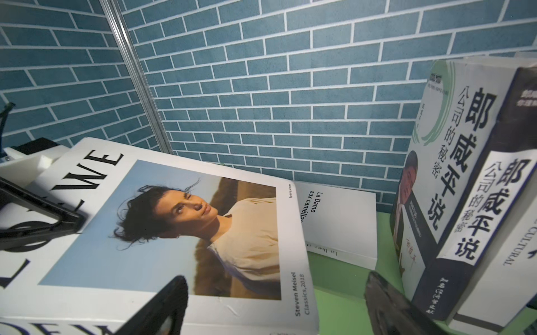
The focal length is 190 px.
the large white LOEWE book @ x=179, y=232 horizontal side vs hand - Left.
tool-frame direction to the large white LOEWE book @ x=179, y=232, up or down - Down.
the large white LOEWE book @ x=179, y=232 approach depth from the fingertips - 7.5 centimeters.
